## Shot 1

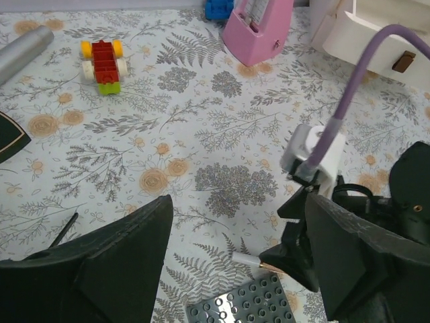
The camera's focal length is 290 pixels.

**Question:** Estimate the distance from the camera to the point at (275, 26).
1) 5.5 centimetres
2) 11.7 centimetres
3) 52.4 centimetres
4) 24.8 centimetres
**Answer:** 3

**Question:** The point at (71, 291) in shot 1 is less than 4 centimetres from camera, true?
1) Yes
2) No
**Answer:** 2

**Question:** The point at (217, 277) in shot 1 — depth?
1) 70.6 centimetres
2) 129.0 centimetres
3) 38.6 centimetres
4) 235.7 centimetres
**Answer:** 3

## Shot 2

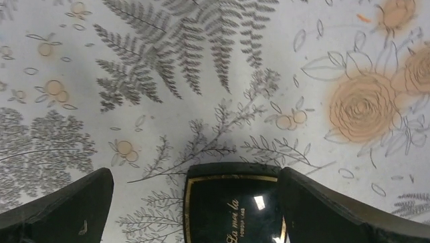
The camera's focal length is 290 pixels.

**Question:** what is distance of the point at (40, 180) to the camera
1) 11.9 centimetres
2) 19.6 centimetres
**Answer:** 2

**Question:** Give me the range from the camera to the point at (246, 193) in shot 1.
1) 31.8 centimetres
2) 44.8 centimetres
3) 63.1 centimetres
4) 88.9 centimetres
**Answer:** 2

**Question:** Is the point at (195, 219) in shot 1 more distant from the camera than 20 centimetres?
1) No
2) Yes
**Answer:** 2

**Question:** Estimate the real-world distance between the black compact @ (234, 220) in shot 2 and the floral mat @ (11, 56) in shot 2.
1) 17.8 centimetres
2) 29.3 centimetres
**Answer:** 1

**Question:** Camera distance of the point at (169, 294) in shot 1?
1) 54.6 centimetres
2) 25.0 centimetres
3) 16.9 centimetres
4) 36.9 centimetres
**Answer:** 4

